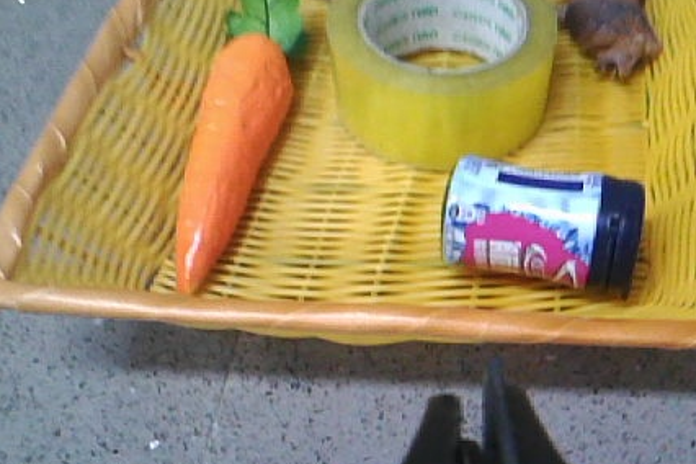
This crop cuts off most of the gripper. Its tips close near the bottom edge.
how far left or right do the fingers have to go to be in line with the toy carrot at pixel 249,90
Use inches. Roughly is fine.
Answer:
4 inches to the left
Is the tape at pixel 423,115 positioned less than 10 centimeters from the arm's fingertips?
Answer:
No
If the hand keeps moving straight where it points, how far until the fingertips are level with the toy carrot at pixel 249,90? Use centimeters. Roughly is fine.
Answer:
28 centimeters
